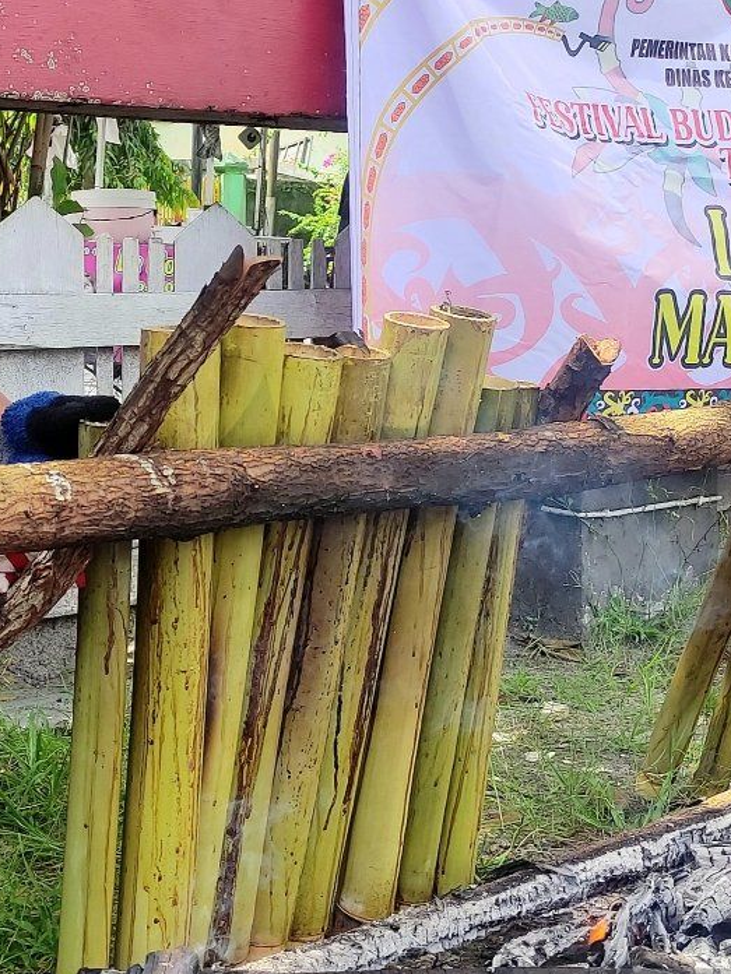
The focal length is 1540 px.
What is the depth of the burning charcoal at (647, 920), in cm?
250.0
